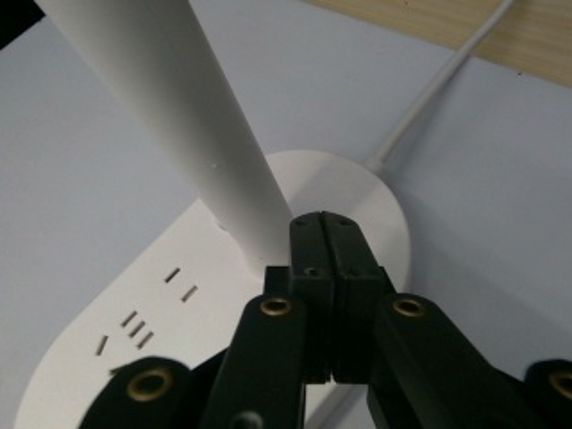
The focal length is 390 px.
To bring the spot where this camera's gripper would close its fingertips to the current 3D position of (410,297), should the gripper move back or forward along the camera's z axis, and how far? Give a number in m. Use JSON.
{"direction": "back", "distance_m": 0.040}

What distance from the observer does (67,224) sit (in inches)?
9.27

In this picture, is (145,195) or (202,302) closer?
(202,302)

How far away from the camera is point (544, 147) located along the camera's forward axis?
0.589ft

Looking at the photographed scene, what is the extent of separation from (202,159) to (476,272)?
12.5 centimetres

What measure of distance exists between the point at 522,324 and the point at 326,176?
9.5 cm

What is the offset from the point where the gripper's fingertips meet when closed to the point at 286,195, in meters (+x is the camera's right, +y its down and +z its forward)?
(-0.007, -0.014, 0.054)

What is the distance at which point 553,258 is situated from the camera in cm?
15.6

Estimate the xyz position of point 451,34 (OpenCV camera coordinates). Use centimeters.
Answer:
(10.4, -11.3, 24.4)

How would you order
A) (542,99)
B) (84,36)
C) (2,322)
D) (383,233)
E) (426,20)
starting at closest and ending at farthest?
(84,36)
(383,233)
(542,99)
(2,322)
(426,20)

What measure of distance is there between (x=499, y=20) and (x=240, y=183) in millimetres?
218

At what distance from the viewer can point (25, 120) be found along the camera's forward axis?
304 mm

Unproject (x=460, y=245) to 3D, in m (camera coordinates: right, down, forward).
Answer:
(0.075, 0.013, 0.168)

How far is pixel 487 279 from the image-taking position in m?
0.158

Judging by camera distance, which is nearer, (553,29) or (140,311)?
(140,311)

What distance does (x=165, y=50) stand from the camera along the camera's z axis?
2.75 inches

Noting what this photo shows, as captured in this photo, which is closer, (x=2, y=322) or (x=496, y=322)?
(x=496, y=322)

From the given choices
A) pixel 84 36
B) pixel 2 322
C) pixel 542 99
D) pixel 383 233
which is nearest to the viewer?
pixel 84 36

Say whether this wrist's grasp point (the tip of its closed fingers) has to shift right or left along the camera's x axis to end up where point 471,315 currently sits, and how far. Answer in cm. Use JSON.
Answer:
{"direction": "right", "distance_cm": 6.6}

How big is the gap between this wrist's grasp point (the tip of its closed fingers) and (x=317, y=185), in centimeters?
5.7

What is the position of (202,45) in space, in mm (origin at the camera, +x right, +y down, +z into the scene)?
(-16, -33, 76)

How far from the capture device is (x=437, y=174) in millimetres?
187

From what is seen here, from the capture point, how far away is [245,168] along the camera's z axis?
0.331ft

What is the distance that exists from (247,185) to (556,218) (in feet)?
0.447

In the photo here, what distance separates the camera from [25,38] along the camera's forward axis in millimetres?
376

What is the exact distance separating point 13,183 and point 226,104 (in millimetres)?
256

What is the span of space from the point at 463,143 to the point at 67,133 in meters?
0.264
